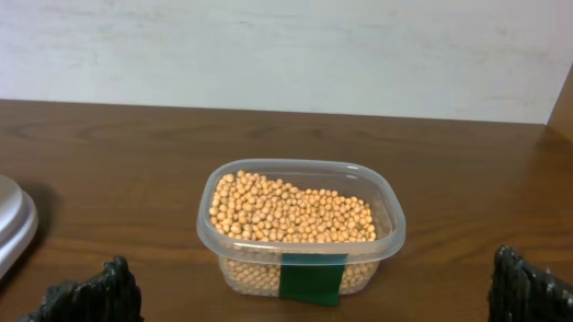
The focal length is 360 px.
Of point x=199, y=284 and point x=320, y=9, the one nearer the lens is point x=199, y=284.
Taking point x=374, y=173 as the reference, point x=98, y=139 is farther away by 17.4 centimeters.
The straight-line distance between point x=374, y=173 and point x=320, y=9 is 32.9 centimeters.
